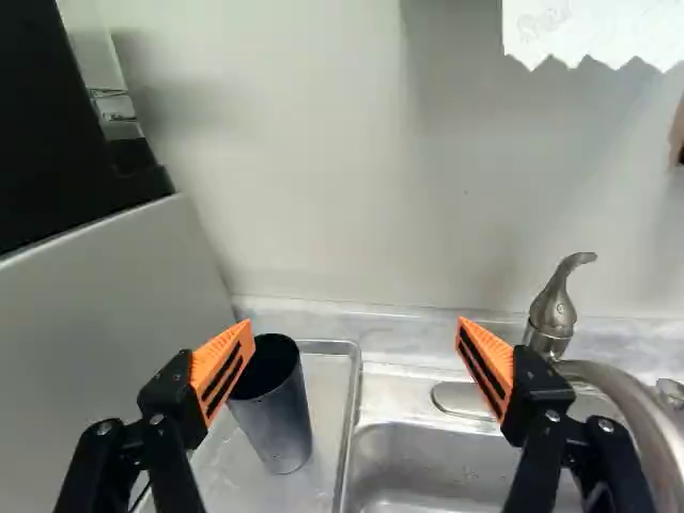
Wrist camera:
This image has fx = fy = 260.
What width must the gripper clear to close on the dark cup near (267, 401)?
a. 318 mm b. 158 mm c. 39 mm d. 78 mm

d.

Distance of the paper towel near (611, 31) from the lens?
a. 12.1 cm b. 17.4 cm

a.

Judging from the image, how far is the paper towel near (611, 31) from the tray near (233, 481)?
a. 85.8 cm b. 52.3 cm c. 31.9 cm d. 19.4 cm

b.

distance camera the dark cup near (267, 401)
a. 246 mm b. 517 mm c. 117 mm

a.

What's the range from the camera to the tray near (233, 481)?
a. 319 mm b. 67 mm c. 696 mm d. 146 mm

a.

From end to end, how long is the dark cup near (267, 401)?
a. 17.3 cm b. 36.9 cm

a.

